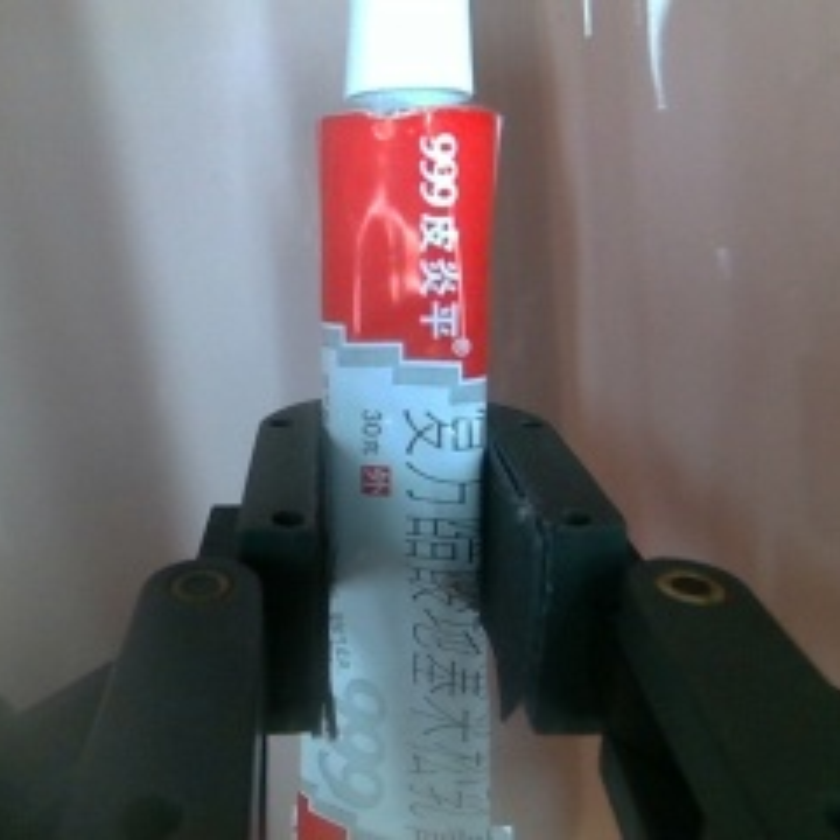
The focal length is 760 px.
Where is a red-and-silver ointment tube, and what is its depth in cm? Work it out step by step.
Pixel: (397, 768)
Opposite edges: (325, 419), (483, 421)
Size in pixels = sqrt((483 - 325)^2 + (421 - 419)^2) = 158 px
True size: about 1.9 cm
Depth = focal length * true size / size in pixels = 760 * 1.9 / 158 = 9.1 cm
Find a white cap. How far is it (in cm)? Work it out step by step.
Pixel: (418, 43)
Opposite edges: (348, 54), (470, 54)
Size in pixels = 470 - 348 = 122 px
True size: about 1.4 cm
Depth = focal length * true size / size in pixels = 760 * 1.4 / 122 = 8.7 cm
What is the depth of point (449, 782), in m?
0.092
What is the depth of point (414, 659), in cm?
9.2
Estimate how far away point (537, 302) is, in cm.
12.8
